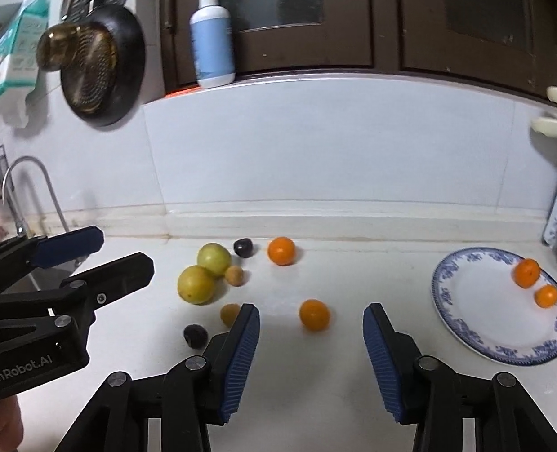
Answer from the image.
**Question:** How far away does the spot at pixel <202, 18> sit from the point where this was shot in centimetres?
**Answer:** around 30.2 cm

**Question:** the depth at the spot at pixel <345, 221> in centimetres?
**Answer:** around 40.1 cm

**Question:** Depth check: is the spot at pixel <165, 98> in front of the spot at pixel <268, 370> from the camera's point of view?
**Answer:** nope

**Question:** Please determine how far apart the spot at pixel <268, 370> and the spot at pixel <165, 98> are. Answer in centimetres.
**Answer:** around 40.0 cm

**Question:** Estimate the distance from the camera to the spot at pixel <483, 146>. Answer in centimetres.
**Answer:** around 30.8 cm

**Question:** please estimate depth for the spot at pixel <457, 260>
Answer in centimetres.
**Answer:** around 32.2 cm

